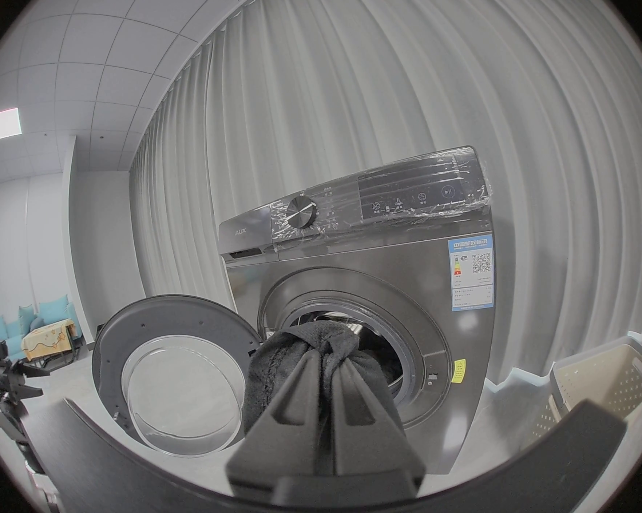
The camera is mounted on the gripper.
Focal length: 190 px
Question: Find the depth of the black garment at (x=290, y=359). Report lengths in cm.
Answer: 9.0

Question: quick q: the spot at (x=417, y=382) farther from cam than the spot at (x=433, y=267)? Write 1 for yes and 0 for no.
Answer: 1

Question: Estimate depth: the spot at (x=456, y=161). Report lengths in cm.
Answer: 21.4

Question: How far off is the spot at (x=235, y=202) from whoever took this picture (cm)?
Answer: 99.5

